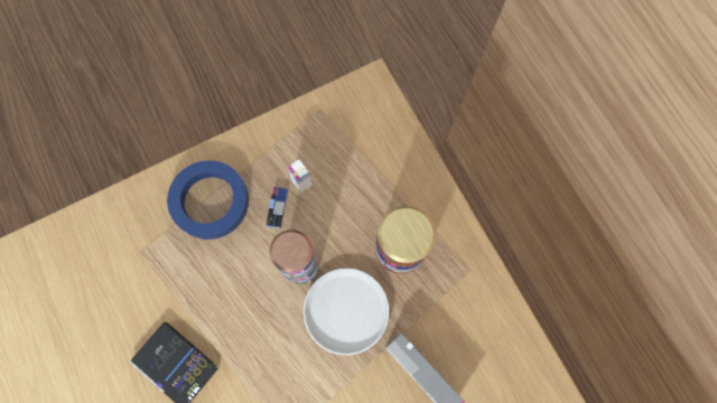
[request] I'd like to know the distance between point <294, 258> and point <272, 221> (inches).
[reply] 5.9
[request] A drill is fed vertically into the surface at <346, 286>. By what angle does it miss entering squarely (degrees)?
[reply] 0
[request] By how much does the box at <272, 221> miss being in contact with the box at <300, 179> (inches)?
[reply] 0.5
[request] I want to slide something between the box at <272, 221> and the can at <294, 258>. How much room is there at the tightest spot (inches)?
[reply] 1.4
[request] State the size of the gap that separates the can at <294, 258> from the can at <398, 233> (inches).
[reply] 3.3
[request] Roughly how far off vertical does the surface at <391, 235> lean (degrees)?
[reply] 90
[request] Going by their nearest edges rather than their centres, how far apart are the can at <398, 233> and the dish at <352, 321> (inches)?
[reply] 0.9
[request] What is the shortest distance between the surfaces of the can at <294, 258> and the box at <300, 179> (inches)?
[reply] 3.3
